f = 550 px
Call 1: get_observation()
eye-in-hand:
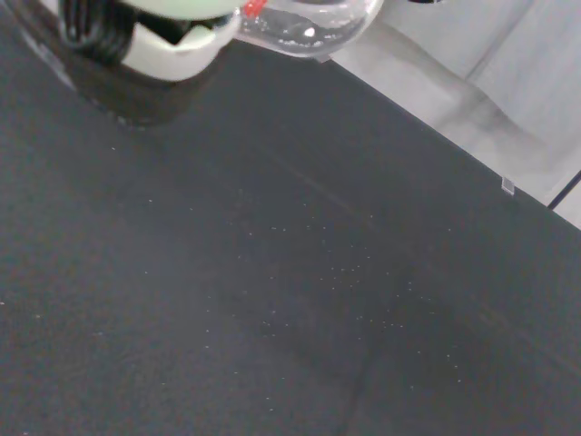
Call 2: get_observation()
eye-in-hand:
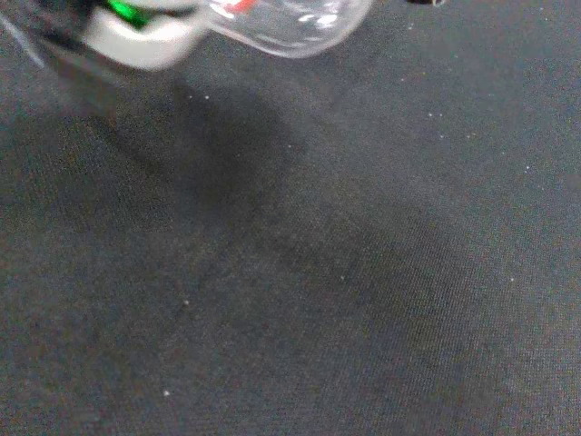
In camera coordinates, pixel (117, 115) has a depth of 13 cm.
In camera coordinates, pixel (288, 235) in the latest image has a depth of 13 cm.
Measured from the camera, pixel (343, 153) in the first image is 55 cm away.
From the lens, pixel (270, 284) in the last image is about 12 cm away.
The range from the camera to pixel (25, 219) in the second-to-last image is 30 cm.
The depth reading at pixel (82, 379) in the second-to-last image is 25 cm.
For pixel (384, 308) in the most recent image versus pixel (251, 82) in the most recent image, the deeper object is pixel (251, 82) in the most recent image.
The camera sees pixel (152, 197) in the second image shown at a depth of 12 cm.
